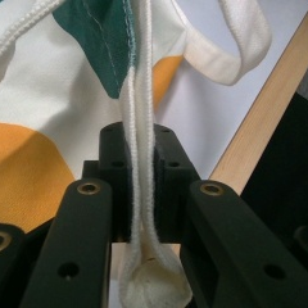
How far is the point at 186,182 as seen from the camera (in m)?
0.087

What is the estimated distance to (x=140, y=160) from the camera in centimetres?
9.3

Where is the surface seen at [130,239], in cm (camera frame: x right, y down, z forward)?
(-0.8, 2.8, 9.0)

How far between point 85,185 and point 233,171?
181 mm

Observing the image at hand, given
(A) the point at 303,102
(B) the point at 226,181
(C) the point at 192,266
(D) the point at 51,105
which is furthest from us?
(A) the point at 303,102

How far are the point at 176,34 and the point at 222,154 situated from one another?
10.4cm

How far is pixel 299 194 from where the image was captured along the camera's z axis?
0.332 meters

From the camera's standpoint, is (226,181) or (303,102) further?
(303,102)

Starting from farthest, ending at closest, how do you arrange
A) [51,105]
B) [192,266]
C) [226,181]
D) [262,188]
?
[262,188], [226,181], [51,105], [192,266]

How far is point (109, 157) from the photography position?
9.1 centimetres

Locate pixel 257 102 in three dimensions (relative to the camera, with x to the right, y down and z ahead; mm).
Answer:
(92, -47, 265)

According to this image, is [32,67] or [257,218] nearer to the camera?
[257,218]

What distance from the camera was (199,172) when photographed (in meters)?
0.220

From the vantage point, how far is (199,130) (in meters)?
0.234

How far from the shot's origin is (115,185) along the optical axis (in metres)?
0.086

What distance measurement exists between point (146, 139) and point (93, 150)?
4.34 inches

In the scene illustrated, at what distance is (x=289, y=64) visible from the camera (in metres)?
0.290

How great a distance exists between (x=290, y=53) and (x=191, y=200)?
273mm

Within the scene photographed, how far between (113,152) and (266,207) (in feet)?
0.871

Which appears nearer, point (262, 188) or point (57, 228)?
point (57, 228)

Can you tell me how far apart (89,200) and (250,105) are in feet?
0.730

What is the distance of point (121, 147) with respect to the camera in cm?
9.7

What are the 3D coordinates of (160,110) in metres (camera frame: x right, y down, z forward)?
(0.004, -0.035, 0.229)
